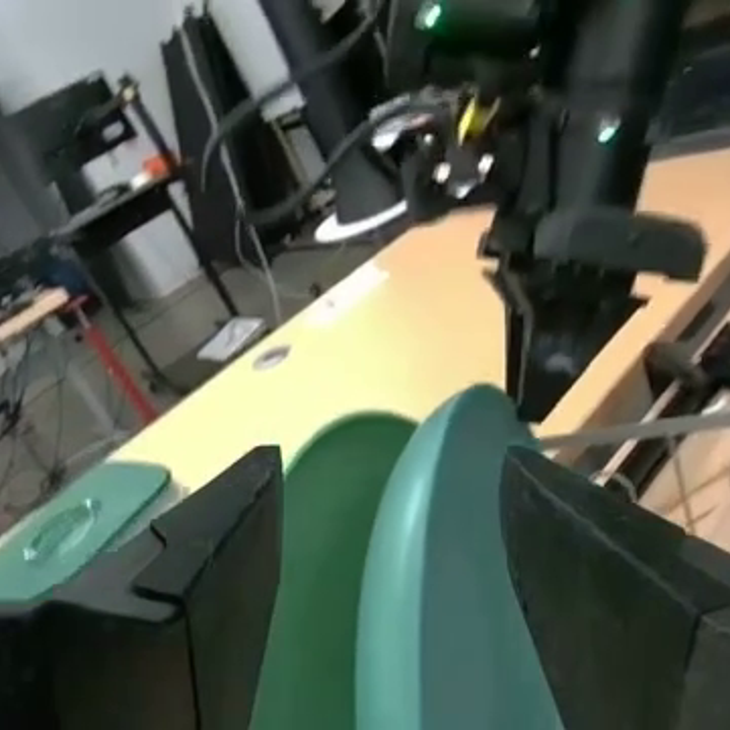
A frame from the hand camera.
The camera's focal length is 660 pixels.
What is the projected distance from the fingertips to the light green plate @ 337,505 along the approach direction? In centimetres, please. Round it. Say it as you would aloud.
Seventeen centimetres.
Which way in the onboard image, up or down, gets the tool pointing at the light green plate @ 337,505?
Down.
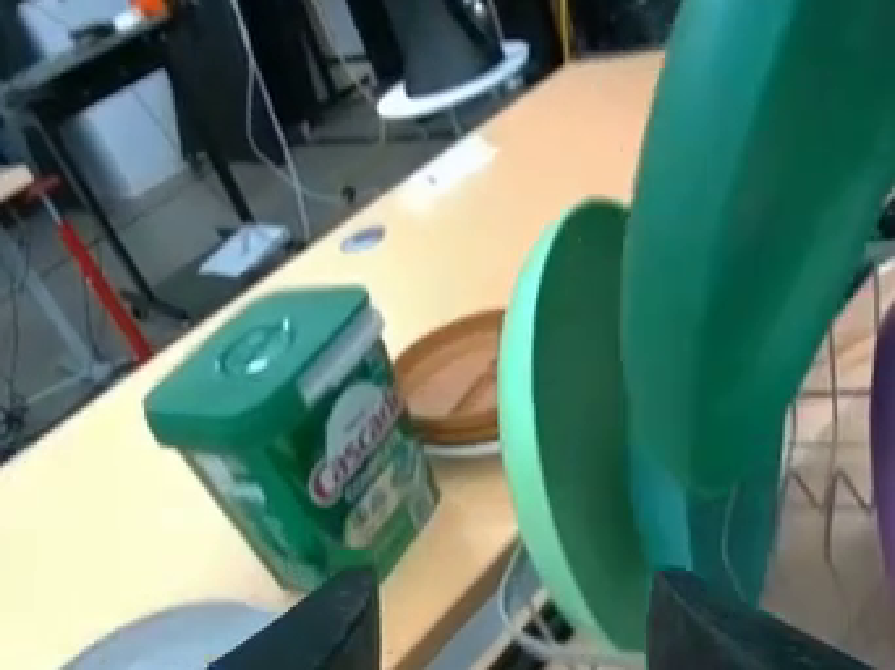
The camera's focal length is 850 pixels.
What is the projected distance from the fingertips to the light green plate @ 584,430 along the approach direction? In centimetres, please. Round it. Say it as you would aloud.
Twenty-seven centimetres.
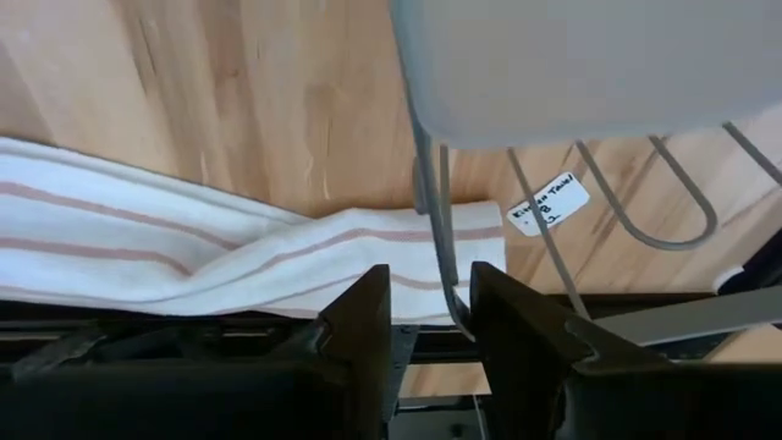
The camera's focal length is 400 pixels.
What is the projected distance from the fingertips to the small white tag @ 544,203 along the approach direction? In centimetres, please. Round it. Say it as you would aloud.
Seventeen centimetres.
